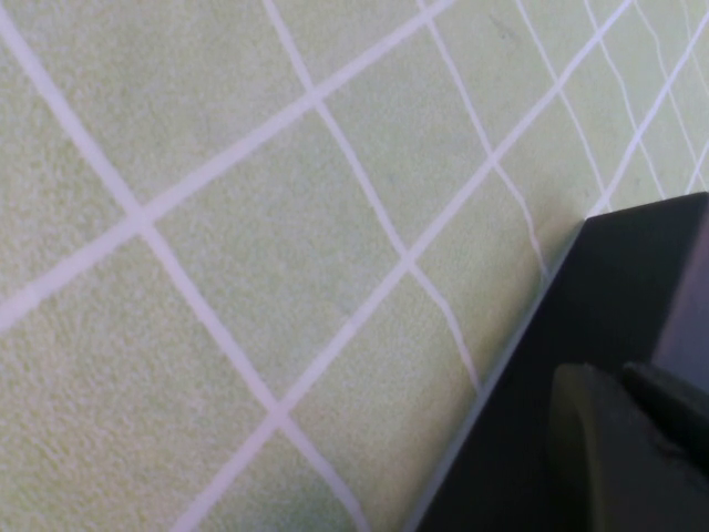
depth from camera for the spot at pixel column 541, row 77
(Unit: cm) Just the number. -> 19.8
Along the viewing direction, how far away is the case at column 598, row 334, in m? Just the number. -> 0.149
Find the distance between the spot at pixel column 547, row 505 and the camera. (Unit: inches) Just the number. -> 4.6
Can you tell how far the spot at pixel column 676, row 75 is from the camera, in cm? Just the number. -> 28.4
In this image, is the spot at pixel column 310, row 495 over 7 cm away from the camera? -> yes
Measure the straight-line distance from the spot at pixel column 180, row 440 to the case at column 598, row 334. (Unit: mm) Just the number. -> 94
